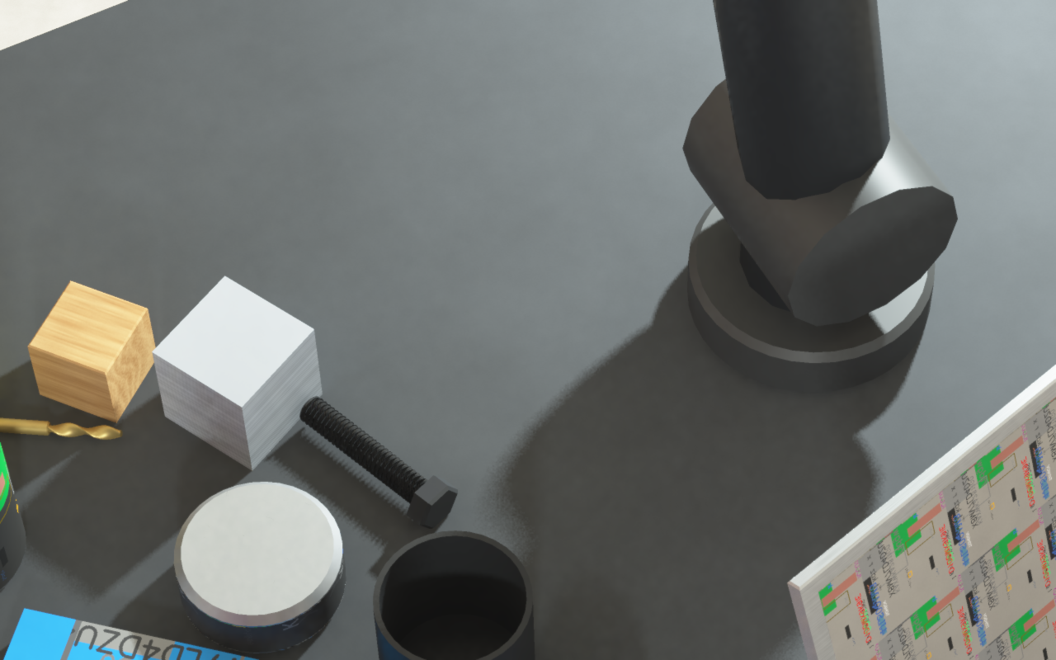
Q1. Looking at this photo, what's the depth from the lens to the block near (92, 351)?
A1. about 5.4 ft

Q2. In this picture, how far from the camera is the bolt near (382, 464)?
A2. about 5.3 ft

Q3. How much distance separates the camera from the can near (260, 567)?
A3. about 5.1 ft

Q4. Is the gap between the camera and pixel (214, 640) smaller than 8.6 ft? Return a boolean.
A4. true

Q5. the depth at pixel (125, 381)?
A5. about 5.4 ft

